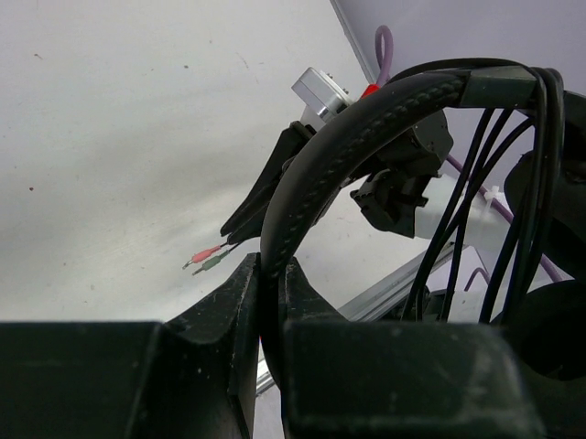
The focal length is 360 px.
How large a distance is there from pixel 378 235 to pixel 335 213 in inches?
4.18

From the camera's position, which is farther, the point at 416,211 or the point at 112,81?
the point at 112,81

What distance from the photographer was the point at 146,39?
569mm

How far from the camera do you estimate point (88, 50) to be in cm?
52.4

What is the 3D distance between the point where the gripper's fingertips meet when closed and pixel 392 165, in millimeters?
256

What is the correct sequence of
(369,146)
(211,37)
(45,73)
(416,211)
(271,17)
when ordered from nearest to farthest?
1. (369,146)
2. (416,211)
3. (45,73)
4. (211,37)
5. (271,17)

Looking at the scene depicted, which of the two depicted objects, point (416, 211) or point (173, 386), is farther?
point (416, 211)

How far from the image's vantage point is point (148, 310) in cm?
49.0

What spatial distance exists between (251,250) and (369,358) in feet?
1.804

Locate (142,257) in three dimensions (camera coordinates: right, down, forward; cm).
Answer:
(-20.1, 4.8, 50.0)

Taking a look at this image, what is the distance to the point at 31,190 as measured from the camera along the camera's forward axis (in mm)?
456

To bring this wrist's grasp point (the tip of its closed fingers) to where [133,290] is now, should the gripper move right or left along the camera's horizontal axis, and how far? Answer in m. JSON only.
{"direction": "left", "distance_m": 0.202}

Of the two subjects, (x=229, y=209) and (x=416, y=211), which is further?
(x=229, y=209)

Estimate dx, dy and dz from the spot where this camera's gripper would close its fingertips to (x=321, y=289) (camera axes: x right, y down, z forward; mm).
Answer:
(67, 98, 471)

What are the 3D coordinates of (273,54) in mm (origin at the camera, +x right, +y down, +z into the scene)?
(-24, -321, 681)

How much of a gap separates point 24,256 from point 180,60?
0.375 meters

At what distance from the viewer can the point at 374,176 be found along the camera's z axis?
0.404 metres

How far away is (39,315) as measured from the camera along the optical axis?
433mm

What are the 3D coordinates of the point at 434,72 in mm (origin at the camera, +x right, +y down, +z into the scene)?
(44, -45, 106)

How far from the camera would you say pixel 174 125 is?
1.841 feet

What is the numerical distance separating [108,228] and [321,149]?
458mm

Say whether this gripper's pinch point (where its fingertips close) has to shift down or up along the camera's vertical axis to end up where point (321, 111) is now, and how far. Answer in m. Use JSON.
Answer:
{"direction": "up", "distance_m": 0.105}

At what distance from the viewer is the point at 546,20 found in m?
0.566

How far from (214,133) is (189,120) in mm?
43

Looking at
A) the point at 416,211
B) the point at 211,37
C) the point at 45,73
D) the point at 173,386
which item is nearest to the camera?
the point at 173,386

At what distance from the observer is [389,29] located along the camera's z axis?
76.5 cm

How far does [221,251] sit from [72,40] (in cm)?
37.6
